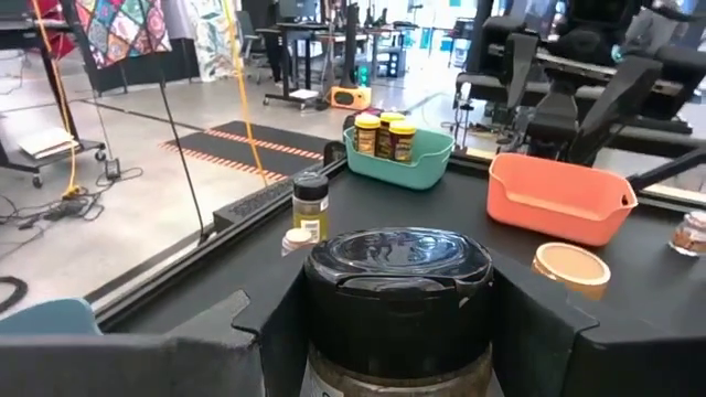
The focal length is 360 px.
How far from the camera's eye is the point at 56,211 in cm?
215.6

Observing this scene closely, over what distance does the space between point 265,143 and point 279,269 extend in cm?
337.1

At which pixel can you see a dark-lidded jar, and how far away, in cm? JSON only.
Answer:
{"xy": [398, 270], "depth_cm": 8.0}

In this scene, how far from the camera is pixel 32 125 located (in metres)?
2.97

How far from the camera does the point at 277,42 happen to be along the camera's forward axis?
4492 millimetres

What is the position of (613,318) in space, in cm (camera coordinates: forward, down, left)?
(6.2, 2.0, -4.5)

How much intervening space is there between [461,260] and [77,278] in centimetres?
210.0

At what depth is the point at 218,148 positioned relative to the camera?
123.54 inches

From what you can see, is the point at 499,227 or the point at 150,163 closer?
the point at 499,227

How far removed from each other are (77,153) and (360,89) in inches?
111.74

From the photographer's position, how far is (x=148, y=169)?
9.014 ft

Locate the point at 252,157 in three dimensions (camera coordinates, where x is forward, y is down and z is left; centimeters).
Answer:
(299.7, -37.6, 87.1)

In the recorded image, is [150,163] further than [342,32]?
No

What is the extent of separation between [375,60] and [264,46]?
1.53m

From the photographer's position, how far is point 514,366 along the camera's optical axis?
0.251 ft

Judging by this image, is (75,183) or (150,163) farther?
(150,163)

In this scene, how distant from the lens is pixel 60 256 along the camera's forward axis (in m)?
1.80

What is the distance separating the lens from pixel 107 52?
3.82 meters
